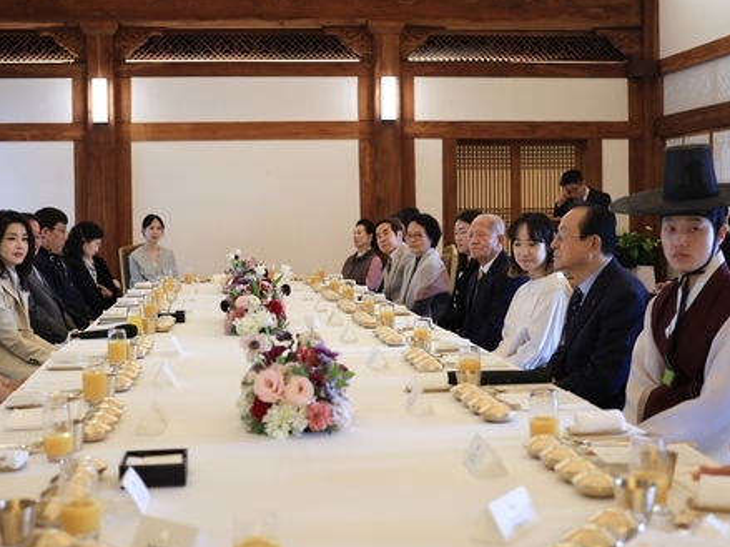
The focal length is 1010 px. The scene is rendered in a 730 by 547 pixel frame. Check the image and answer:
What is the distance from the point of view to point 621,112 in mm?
9772

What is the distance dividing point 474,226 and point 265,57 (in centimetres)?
499

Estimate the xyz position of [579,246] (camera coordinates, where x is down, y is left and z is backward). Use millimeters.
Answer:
(-91, -728, -3465)

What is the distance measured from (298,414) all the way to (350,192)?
7.49 metres

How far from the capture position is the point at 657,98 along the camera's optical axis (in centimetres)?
957

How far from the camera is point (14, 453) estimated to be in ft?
6.64

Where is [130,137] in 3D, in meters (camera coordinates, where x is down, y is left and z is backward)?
(-1.28, 2.20, -9.32)

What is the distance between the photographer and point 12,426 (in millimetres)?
2406

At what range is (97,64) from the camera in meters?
8.95

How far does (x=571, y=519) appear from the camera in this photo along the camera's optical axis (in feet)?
5.45

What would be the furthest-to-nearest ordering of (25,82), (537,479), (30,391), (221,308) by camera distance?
(25,82) → (221,308) → (30,391) → (537,479)

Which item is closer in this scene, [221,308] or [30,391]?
[30,391]

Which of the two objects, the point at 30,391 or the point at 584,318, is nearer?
the point at 30,391

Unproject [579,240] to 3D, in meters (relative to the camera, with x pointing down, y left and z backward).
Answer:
(-0.11, -0.73, -3.46)

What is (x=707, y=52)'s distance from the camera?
841 cm

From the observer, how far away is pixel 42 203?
9254 millimetres

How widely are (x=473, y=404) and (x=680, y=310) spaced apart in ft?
2.51

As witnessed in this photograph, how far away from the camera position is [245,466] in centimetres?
202

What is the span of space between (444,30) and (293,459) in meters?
7.95

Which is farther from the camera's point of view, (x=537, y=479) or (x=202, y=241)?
(x=202, y=241)

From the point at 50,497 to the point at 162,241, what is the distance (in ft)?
26.3

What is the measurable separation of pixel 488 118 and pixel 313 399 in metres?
7.71

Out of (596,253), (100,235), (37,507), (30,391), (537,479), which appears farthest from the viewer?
(100,235)
